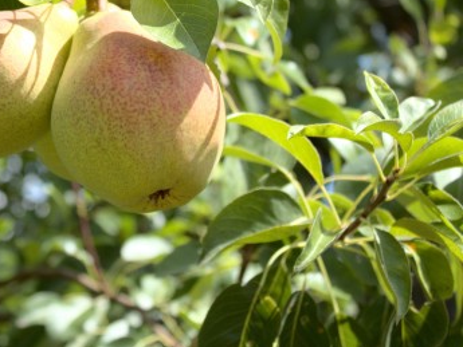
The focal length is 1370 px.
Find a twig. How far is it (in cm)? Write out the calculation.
Pixel: (372, 204)
Opposite edges: (341, 240), (399, 169)
Size in the image = sqrt((399 - 341)**2 + (240 - 169)**2) = 92 px
Real size ~ 4.3 cm
Distance from the camera = focal length * real size / size in the image = 1370 * 4.3 / 92 = 64.0 cm
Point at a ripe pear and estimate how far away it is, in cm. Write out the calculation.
Pixel: (137, 117)
Opposite edges: (89, 18), (180, 202)
Size in the image = sqrt((180 - 89)**2 + (202 - 18)**2) = 205 px
Real size ~ 8.7 cm
Distance from the camera = focal length * real size / size in the image = 1370 * 8.7 / 205 = 58.1 cm
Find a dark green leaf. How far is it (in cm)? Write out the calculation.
Pixel: (254, 221)
Opposite edges: (203, 241), (298, 205)
Size in the image = sqrt((298 - 203)**2 + (241 - 205)**2) = 102 px
Real size ~ 4.9 cm
Distance from the camera = focal length * real size / size in the image = 1370 * 4.9 / 102 = 65.8 cm
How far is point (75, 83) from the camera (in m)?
0.584
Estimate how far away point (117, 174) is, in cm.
57.3
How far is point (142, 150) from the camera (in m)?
0.568
